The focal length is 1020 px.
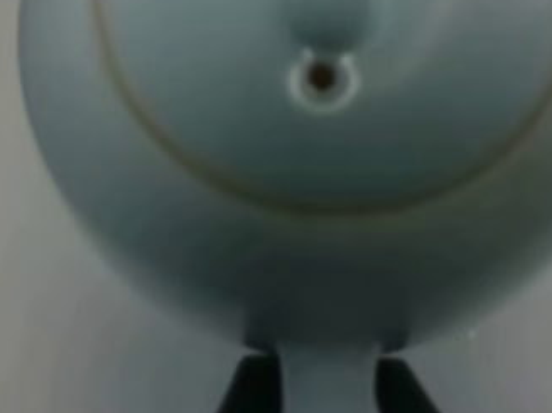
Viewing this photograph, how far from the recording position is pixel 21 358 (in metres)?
0.329

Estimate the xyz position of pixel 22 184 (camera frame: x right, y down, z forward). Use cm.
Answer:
(-8.3, -0.7, 34.0)

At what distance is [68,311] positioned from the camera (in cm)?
32.8

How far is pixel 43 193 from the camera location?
339mm

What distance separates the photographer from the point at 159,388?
0.317 m

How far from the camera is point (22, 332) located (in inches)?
13.01

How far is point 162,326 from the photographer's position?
32.1cm

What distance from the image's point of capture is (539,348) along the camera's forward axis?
11.61 inches

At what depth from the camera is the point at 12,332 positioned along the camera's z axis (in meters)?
0.331

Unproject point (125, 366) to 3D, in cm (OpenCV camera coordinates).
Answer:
(-4.6, 4.9, 32.1)

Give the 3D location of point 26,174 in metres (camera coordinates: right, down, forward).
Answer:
(-0.082, -0.011, 0.341)

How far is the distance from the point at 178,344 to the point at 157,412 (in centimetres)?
2.1

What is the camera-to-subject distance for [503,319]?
11.74 inches
